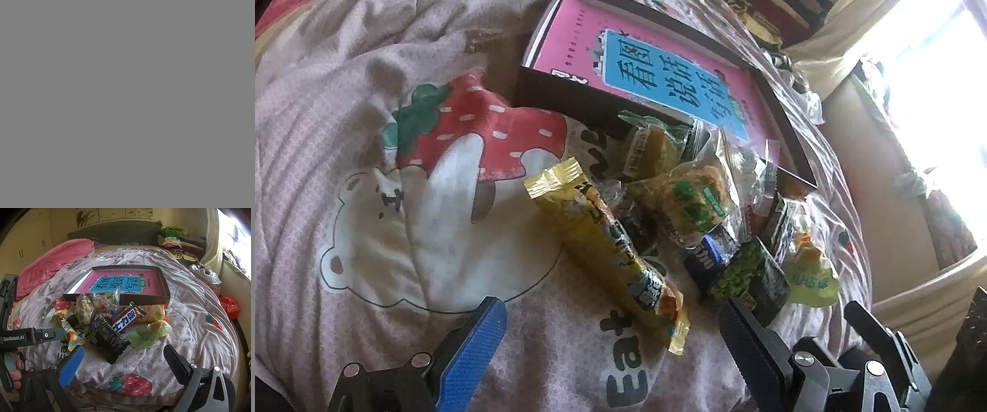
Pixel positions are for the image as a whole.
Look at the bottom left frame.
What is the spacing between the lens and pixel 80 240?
74.1 centimetres

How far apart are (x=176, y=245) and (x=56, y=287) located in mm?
1731

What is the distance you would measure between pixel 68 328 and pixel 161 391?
0.21m

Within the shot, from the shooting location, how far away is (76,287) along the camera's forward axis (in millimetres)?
312

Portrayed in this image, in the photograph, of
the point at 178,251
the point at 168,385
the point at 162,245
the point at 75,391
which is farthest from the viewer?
the point at 162,245

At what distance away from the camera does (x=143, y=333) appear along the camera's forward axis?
182mm

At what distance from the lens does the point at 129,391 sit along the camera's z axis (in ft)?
0.41

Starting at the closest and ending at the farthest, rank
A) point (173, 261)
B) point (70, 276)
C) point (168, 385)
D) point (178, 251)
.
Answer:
1. point (168, 385)
2. point (70, 276)
3. point (173, 261)
4. point (178, 251)

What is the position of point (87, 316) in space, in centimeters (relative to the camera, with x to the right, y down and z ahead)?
(-7.1, -0.3, 17.8)

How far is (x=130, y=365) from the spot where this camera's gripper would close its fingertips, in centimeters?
4.4

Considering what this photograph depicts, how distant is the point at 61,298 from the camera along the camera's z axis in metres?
0.26

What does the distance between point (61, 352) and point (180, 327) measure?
25.5 cm

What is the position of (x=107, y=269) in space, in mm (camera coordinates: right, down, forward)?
(-76, -216, 393)

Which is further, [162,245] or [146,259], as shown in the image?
[162,245]

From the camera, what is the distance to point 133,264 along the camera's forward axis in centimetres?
48.1

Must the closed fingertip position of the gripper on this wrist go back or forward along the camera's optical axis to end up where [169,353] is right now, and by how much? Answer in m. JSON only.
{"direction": "back", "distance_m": 0.042}

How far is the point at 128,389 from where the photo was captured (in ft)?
0.41

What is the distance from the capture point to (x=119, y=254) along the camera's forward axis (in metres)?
0.62

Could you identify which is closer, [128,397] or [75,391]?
[128,397]

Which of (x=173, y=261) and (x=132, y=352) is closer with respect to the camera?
(x=132, y=352)

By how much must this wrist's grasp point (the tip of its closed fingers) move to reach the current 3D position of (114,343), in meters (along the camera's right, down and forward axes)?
(-0.016, 0.004, 0.019)

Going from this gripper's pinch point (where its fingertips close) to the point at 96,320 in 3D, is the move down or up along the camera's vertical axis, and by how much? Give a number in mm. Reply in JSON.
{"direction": "up", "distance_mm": 31}

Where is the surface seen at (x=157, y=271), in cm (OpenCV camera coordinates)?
(13.3, -19.0, 34.6)

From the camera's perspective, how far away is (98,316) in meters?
0.20

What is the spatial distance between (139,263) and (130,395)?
591 mm

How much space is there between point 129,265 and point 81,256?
68.7cm

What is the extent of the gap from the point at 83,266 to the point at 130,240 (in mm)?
1699
